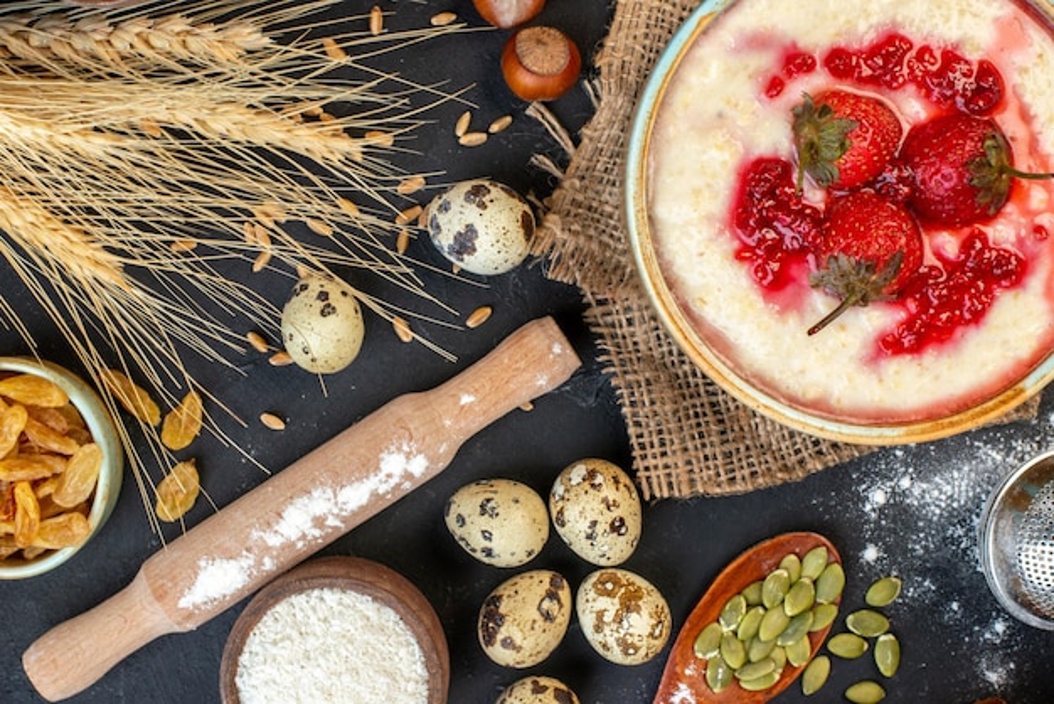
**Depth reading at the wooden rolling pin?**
0.561 metres

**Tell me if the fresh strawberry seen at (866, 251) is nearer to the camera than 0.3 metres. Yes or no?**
No

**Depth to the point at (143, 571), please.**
0.567 metres

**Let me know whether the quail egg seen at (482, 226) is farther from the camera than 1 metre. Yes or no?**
No

